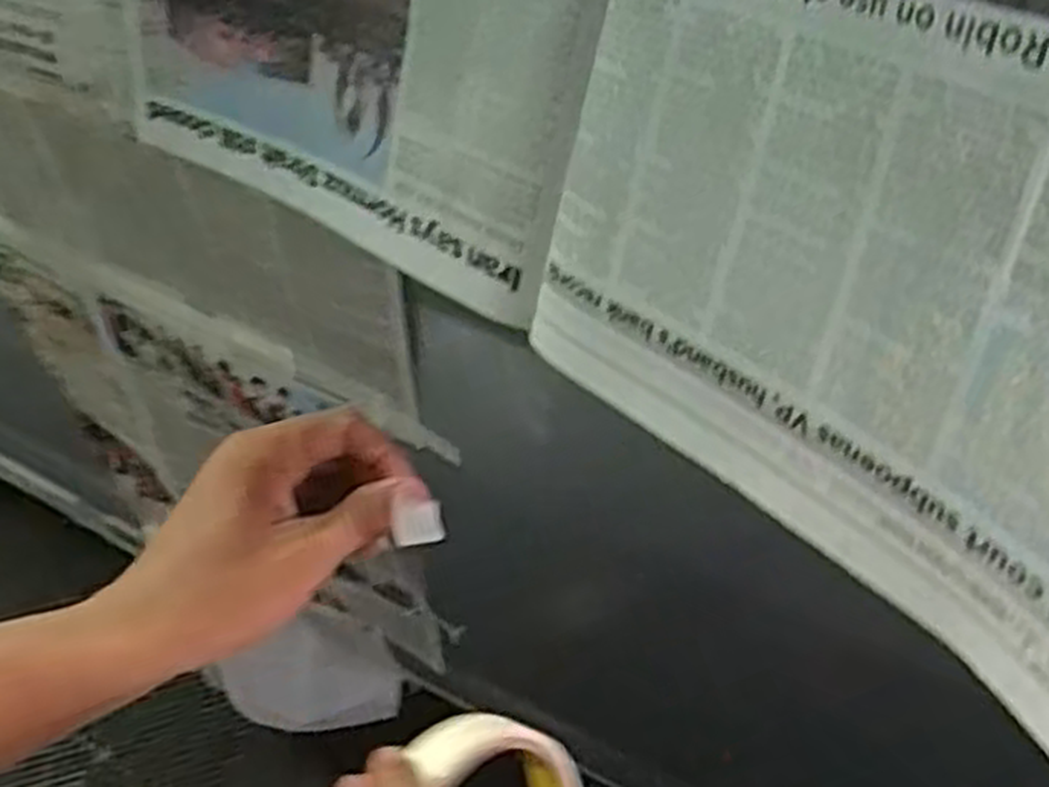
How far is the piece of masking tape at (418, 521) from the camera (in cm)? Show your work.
Endpoints: (390, 529), (445, 529)
True size ≈ 2.4 cm
Size in the image = 445 - 390 = 55 px
Focal length ≈ 980 px
Depth = focal length × true size / size in the image = 980 × 2.4 / 55 = 42.8 cm
